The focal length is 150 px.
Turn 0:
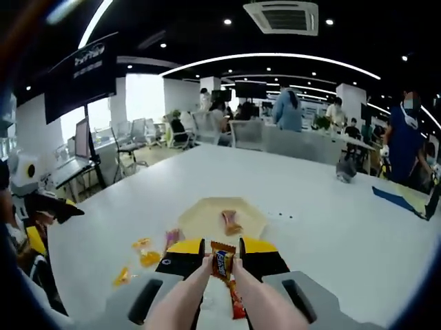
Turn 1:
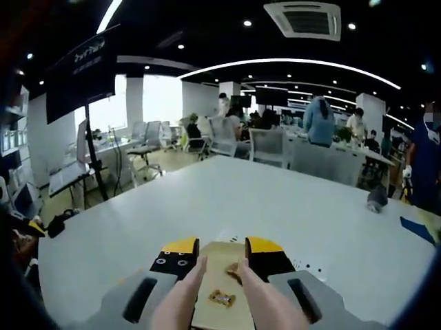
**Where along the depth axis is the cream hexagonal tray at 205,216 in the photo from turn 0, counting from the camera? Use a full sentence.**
The cream hexagonal tray at 205,216 in the photo from turn 0 has a depth from the camera of 0.39 meters.

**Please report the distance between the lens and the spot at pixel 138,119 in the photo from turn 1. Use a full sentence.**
Along the camera's viewing axis, the spot at pixel 138,119 in the photo from turn 1 is 3.98 meters out.

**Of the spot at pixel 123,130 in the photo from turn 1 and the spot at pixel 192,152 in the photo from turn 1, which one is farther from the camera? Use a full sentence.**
Between the spot at pixel 123,130 in the photo from turn 1 and the spot at pixel 192,152 in the photo from turn 1, the one that lies farther from the camera is the spot at pixel 123,130 in the photo from turn 1.

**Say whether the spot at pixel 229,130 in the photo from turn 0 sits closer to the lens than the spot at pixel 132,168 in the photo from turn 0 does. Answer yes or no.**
Yes.

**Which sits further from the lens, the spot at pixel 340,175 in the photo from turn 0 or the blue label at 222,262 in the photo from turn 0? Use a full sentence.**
Between the blue label at 222,262 in the photo from turn 0 and the spot at pixel 340,175 in the photo from turn 0, the greater distance from the camera belongs to the spot at pixel 340,175 in the photo from turn 0.

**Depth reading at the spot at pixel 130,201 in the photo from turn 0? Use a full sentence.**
Along the camera's viewing axis, the spot at pixel 130,201 in the photo from turn 0 is 0.45 meters out.

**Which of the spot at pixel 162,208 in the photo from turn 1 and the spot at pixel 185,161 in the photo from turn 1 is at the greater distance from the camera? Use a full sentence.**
Measured from the camera, the farther of the spot at pixel 162,208 in the photo from turn 1 and the spot at pixel 185,161 in the photo from turn 1 is the spot at pixel 185,161 in the photo from turn 1.

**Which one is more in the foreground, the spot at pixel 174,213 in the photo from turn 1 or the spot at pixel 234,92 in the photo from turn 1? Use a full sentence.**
Weighing the spot at pixel 174,213 in the photo from turn 1 against the spot at pixel 234,92 in the photo from turn 1 for camera distance, the nearer is the spot at pixel 174,213 in the photo from turn 1.

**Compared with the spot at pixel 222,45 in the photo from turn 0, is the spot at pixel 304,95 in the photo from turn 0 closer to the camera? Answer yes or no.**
No.

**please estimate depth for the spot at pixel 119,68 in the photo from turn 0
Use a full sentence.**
From the lens, the spot at pixel 119,68 in the photo from turn 0 is about 2.84 meters away.

